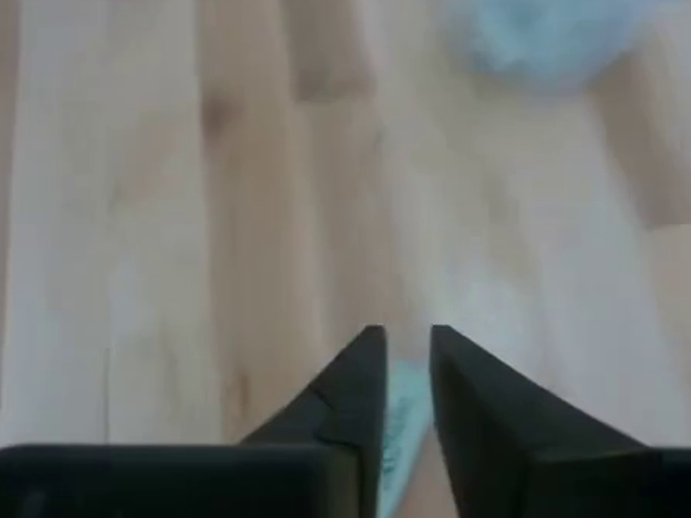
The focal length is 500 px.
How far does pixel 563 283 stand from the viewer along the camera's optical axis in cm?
20.1

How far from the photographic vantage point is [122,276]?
0.21 meters

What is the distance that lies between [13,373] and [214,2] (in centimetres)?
19.4

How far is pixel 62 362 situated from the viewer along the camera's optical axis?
8.10 inches

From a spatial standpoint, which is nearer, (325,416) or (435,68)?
(325,416)

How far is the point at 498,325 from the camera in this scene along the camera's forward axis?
0.20m

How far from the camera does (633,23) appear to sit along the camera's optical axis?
0.24m

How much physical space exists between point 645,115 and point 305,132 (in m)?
0.15

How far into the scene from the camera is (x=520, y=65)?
0.23 metres

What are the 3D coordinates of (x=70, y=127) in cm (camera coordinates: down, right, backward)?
(-6.1, -12.8, -24.1)

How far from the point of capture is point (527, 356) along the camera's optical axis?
194 mm

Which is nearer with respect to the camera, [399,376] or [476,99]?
[399,376]

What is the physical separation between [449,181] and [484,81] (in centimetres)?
5.5

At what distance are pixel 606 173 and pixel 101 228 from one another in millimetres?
219

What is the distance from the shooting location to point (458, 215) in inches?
8.40

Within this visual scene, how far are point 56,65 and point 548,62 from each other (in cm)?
23.7

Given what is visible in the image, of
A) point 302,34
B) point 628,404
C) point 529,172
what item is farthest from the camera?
point 302,34

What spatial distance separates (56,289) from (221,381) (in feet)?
0.27

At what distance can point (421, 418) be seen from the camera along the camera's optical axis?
0.19m

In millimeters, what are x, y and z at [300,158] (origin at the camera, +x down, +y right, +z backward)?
(-45, -20, -227)

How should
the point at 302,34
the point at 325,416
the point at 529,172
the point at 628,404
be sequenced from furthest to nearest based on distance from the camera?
1. the point at 302,34
2. the point at 529,172
3. the point at 628,404
4. the point at 325,416

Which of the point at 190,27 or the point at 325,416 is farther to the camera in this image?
the point at 190,27

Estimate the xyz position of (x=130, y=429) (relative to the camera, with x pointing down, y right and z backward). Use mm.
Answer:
(65, -81, -196)
